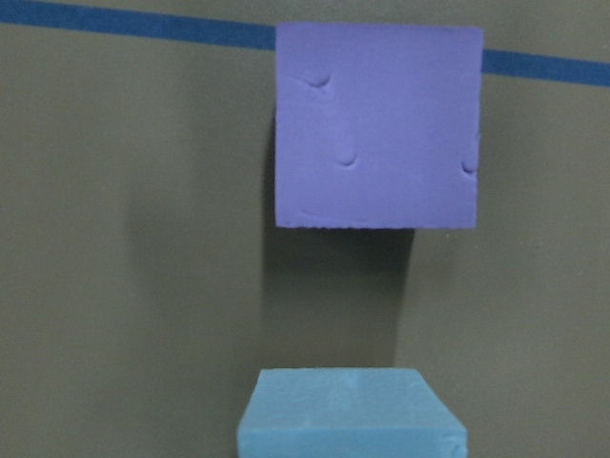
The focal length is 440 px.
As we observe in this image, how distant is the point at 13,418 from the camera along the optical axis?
0.198m

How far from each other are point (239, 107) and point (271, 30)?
0.111 feet

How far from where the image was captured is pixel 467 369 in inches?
8.02

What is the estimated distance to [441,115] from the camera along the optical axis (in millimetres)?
129

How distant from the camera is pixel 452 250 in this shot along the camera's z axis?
0.645ft

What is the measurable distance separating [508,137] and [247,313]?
138 millimetres

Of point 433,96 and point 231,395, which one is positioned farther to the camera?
point 231,395

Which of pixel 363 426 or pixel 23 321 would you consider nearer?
pixel 363 426

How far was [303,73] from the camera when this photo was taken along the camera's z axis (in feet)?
0.418

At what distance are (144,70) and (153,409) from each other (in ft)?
0.491

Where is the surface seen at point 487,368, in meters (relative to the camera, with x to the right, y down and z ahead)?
(0.085, 0.066, 0.204)

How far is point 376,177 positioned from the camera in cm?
13.1

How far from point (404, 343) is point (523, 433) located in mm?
75

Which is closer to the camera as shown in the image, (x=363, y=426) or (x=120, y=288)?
(x=363, y=426)

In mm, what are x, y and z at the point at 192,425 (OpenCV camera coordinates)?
(-52, 91, 202)

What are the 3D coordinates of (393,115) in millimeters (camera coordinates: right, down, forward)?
(26, -33, 129)

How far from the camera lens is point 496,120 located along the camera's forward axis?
19.0 centimetres

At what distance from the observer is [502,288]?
7.86 inches

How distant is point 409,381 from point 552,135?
126 millimetres

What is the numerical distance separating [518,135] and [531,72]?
27mm

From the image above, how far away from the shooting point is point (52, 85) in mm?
182
